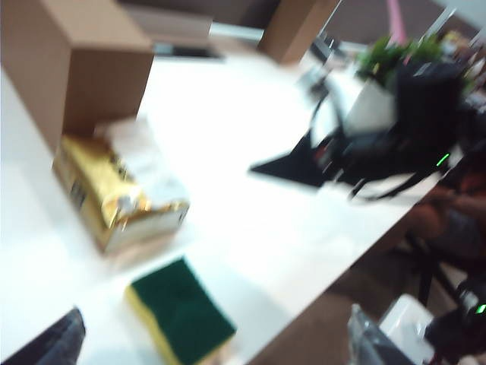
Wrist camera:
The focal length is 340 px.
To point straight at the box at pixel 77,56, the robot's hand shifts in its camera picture up.
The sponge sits 10.5 inches from the gripper's fingertips.
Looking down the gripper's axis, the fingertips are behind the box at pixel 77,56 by 11.2 inches.
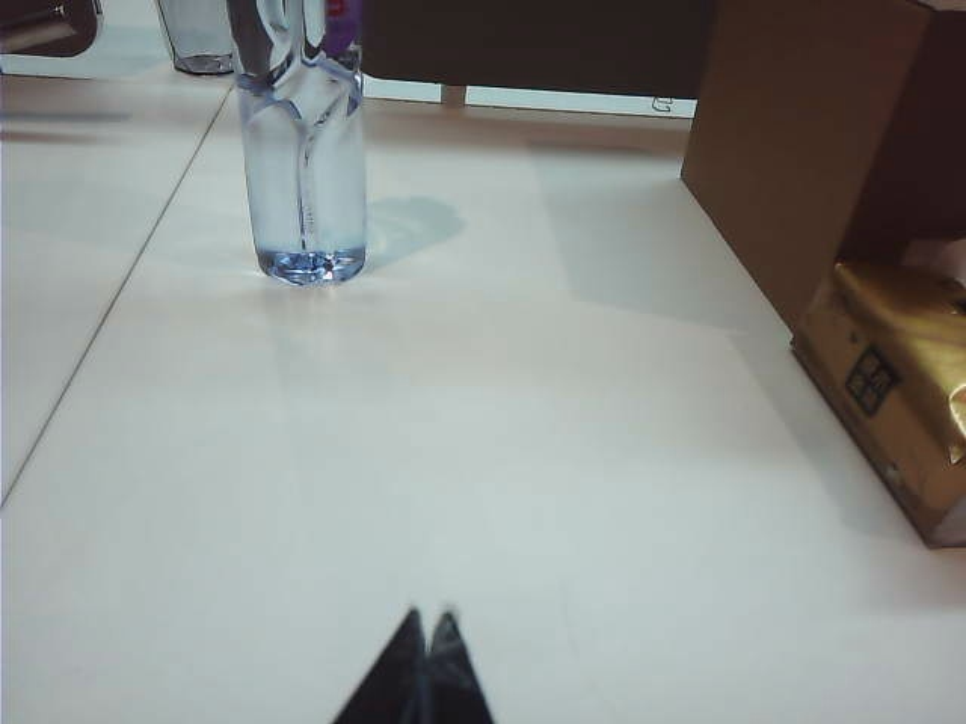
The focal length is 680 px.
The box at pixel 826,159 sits 14.0 inches from the gripper's fingertips.
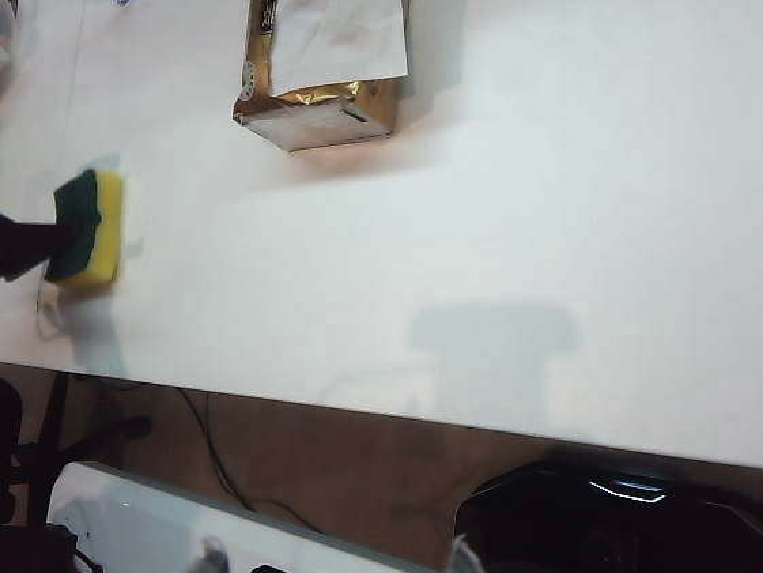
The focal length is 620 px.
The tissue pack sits 12.5 inches from the gripper's fingertips.
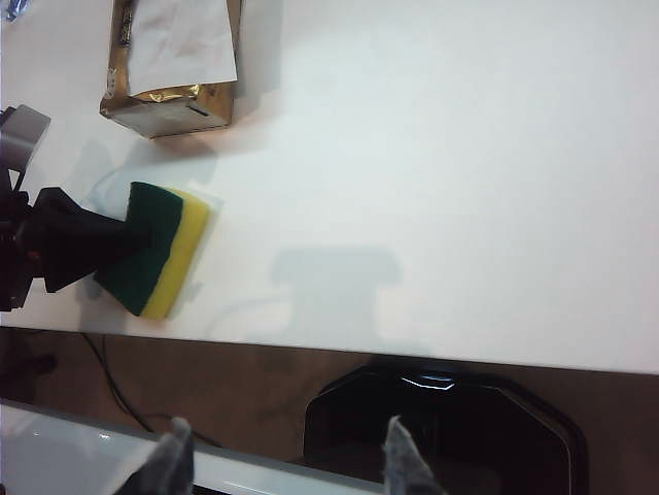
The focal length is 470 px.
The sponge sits 12.4 inches from the gripper's fingertips.
